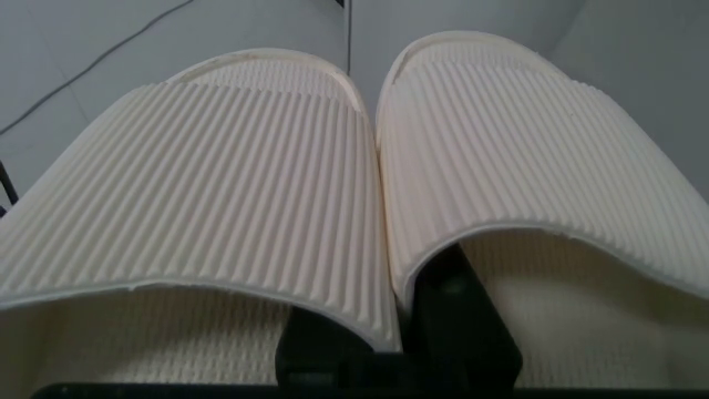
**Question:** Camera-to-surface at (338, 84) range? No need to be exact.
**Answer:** 16 centimetres

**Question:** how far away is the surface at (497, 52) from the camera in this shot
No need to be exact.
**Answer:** 16 centimetres

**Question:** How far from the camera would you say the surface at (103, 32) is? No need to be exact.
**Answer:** 98 centimetres

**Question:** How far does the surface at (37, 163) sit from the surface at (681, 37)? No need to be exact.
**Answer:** 115 centimetres

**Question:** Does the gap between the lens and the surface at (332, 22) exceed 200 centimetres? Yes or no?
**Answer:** no

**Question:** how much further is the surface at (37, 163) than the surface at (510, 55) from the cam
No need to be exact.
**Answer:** 70 centimetres

